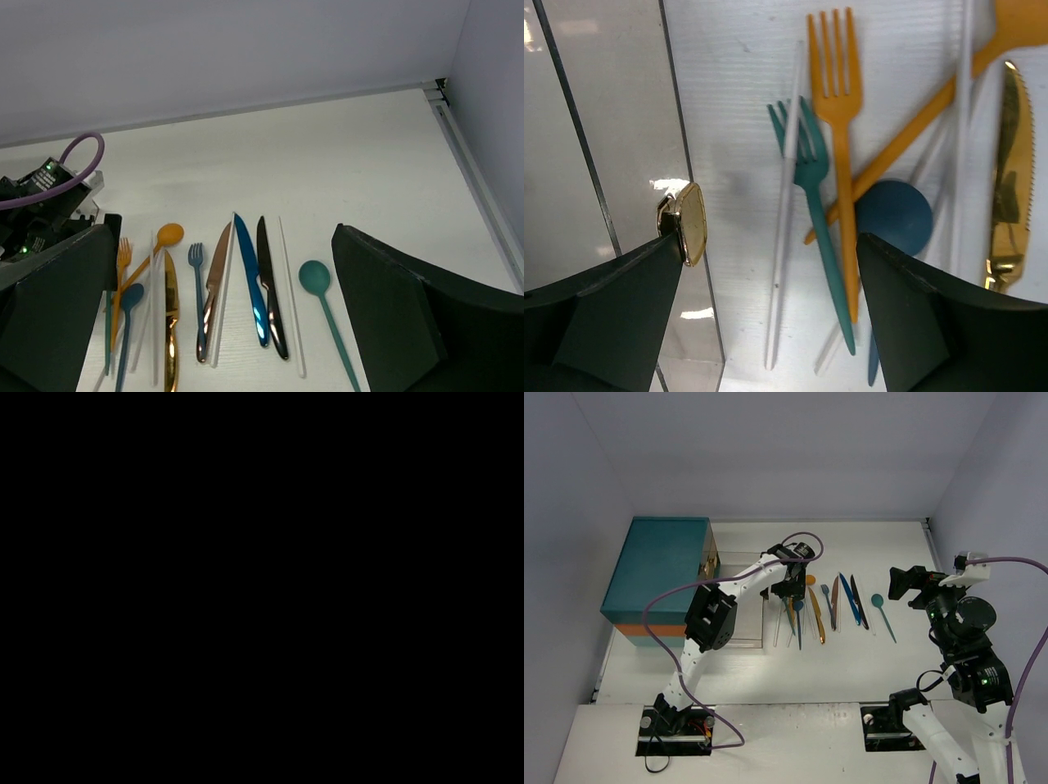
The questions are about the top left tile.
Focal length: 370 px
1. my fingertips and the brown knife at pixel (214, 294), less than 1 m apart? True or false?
true
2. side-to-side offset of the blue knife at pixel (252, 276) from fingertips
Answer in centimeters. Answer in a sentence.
The lateral shift required before the jaws line up with the blue knife at pixel (252, 276) is 4.6 cm to the right.
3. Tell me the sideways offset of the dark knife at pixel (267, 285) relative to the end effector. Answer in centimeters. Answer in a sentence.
The left/right displacement of the dark knife at pixel (267, 285) relative to the tool tip is 6.6 cm to the right.
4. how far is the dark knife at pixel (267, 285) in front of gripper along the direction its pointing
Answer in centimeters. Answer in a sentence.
Along the tool axis, the dark knife at pixel (267, 285) sits beyond the tool tip by 14.8 cm.
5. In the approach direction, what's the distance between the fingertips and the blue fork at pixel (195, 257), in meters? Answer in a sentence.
To be level with the blue fork at pixel (195, 257), the gripper must still advance 0.201 m.
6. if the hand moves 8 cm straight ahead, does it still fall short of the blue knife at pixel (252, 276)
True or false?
true
